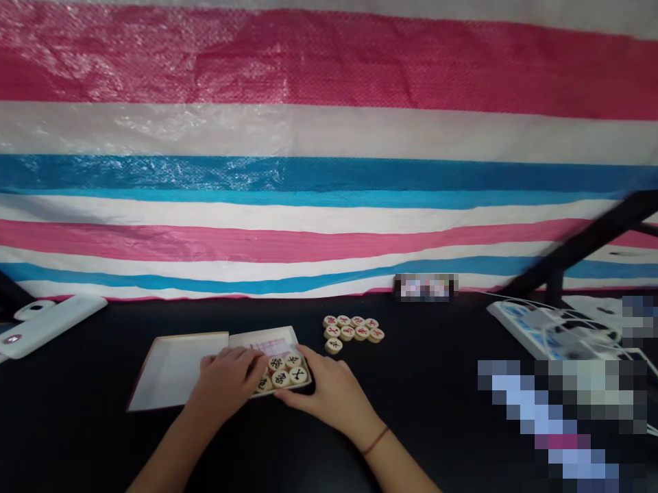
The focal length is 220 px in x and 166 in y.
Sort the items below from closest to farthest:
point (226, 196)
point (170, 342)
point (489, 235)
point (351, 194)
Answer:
1. point (226, 196)
2. point (351, 194)
3. point (170, 342)
4. point (489, 235)

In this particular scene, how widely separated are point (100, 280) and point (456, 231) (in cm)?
64.9

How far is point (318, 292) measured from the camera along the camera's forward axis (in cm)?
50.3

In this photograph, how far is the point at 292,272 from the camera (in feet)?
1.222

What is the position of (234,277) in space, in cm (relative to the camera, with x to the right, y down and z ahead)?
(-16.2, 7.2, 34.8)

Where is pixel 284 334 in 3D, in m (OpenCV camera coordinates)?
(-0.084, 0.221, 0.402)

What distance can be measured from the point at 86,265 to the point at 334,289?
472 mm

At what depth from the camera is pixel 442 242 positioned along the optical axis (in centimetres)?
45.2

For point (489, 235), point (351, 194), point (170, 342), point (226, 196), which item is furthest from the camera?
point (489, 235)

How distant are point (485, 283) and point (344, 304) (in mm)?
378

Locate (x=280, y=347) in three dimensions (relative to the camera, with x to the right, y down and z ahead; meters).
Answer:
(-0.089, 0.243, 0.383)

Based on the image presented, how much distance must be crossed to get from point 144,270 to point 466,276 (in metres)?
0.716

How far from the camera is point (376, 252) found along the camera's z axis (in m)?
0.395

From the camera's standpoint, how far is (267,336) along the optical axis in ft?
1.289

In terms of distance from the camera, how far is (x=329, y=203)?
0.287 m

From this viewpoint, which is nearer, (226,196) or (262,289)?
(226,196)

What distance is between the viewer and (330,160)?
0.242m

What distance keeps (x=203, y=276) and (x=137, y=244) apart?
11.7 cm

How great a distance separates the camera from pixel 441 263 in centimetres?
55.2

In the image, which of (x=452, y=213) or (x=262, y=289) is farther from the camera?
(x=262, y=289)

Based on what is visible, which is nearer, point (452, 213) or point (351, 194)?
point (351, 194)

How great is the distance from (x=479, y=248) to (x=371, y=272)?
23.3 cm

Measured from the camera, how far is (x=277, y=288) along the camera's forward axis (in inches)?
16.48
